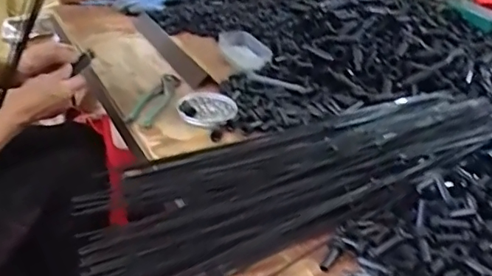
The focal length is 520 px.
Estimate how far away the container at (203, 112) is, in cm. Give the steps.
Opposite edges: (176, 104), (236, 115)
Actual span across the view ~ 9.4 cm
Span in pixels = sqrt((236 - 176)**2 + (115 - 104)**2) = 61 px
Distance from the camera = focal length * actual span / span in pixels = 520 * 9.4 / 61 = 80.1 cm
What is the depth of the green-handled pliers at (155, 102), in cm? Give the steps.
Opposite edges: (174, 75), (136, 123)
Actual span across the view ~ 9.6 cm
Span in pixels = sqrt((174 - 136)**2 + (123 - 75)**2) = 61 px
Distance from the camera = focal length * actual span / span in pixels = 520 * 9.6 / 61 = 81.8 cm
